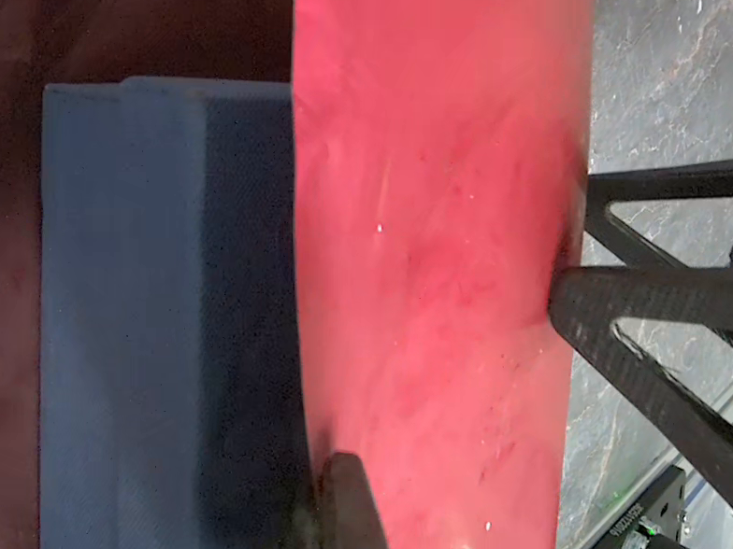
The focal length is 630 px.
Distance from the navy gift box at (147, 387) to the point at (681, 60) (metres)? 0.441
So how far away from us is the point at (515, 317) in this picture (metres)? 0.149
Distance of the navy gift box at (147, 387) from the lens (metres)? 0.114
For this image, determine the depth of the point at (380, 379). Give it in metres. 0.111
How far from the camera would you say the point at (309, 167) is (metres)? 0.085
